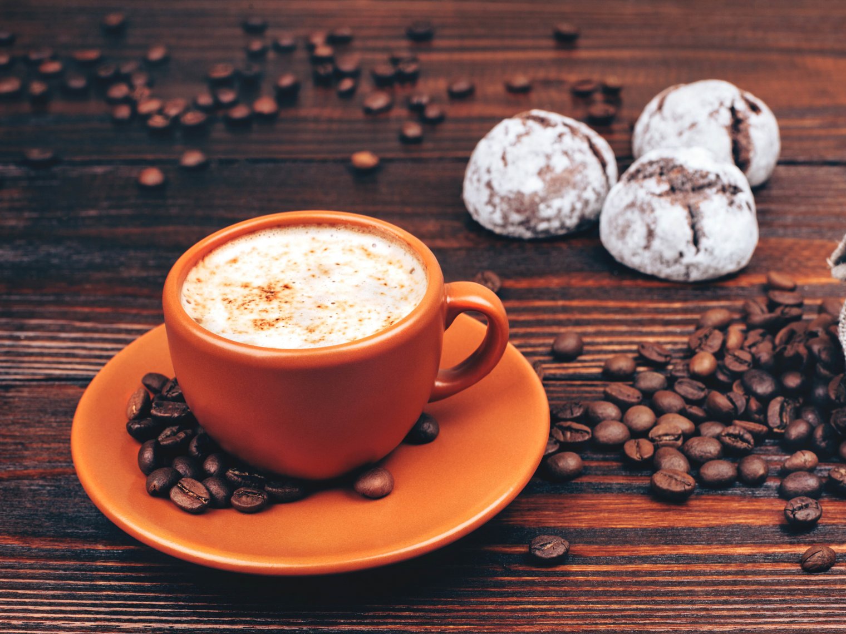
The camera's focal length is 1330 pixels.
What's the distance to the cappuccino from the camera position?
Answer: ~41.1 cm
Distance from the orange saucer near x=330, y=516 to the orange coffee cup near x=324, y=380?
Answer: ~4.3 cm
How much distance separates the camera from the ceramic cup rim?
Answer: ~37.2 cm
How far does point x=23, y=286 lie from the point of view of this shot?
Answer: ~55.7 cm
